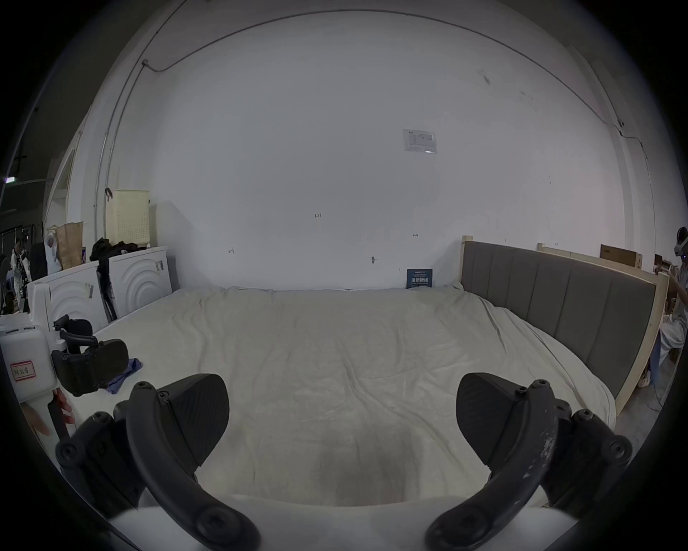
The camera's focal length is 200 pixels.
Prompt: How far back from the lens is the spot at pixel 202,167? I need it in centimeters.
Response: 117.5 centimeters

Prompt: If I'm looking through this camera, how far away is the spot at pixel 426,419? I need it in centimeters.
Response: 32.2 centimeters

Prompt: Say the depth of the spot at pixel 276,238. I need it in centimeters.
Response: 127.2 centimeters

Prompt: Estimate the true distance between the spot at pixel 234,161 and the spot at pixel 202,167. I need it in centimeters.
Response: 30.7 centimeters

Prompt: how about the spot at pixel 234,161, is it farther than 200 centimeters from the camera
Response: no

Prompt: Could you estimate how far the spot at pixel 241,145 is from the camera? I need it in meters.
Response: 1.137 meters

